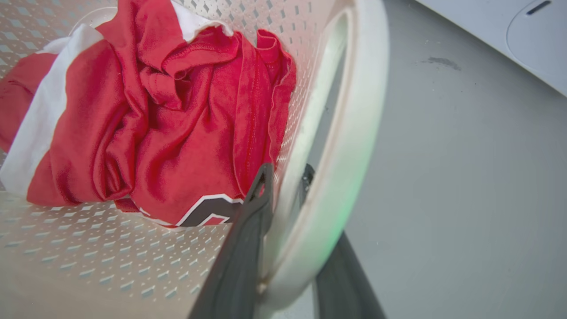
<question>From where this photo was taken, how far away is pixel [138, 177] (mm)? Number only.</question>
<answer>180</answer>
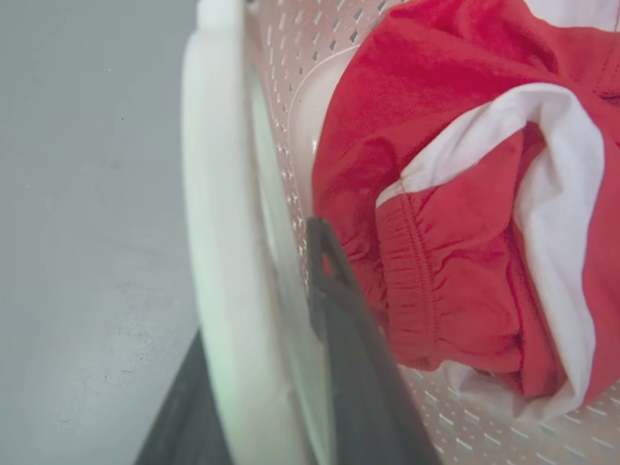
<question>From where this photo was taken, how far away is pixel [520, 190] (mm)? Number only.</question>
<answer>170</answer>
